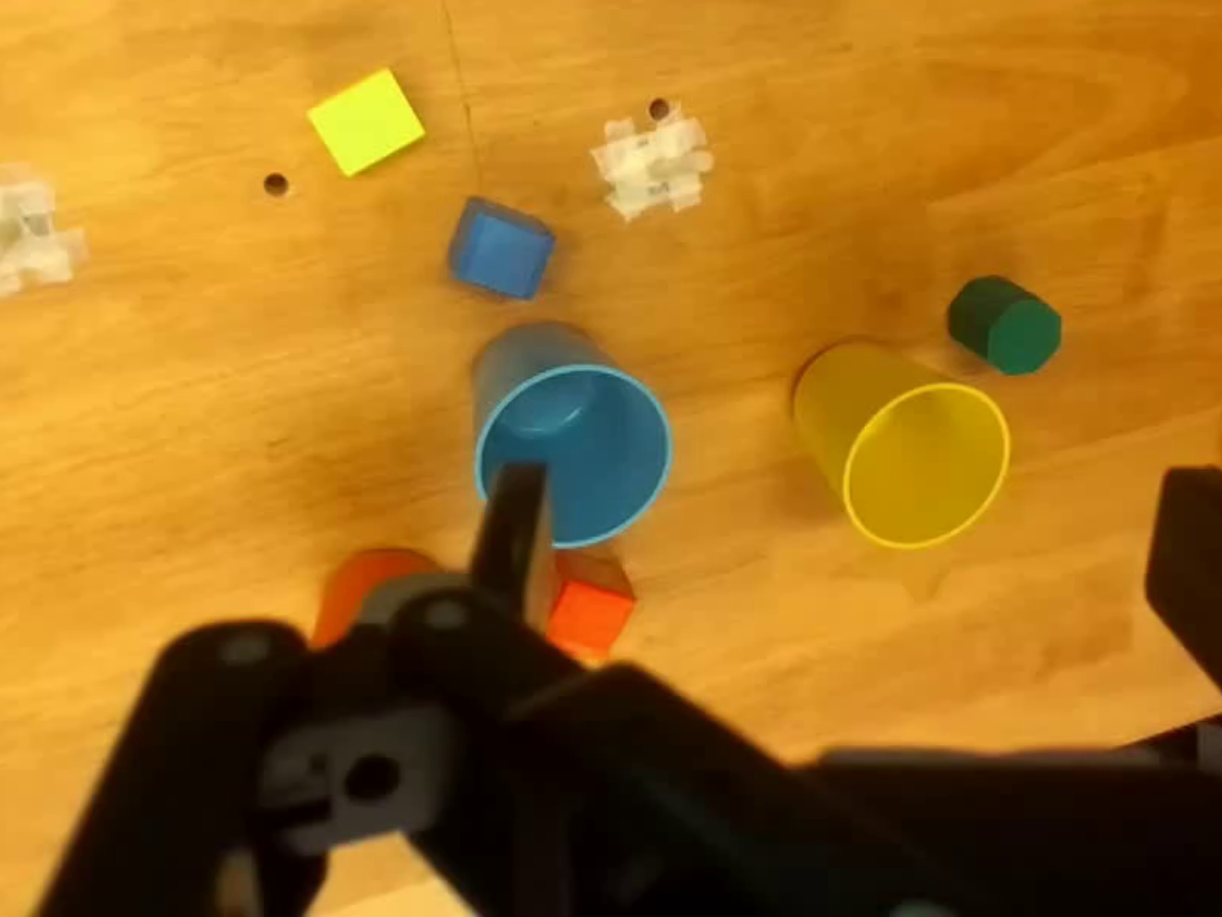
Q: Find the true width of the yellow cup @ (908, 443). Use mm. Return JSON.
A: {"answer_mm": 97}
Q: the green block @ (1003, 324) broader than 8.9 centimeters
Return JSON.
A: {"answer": false}
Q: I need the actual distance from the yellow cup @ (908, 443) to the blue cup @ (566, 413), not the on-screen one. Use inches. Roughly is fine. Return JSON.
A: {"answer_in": 7}
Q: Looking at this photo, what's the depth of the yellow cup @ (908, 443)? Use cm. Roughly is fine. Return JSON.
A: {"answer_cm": 54}
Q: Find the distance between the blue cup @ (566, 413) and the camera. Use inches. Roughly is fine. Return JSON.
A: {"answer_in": 20}
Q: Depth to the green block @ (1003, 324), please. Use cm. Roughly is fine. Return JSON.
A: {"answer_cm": 52}
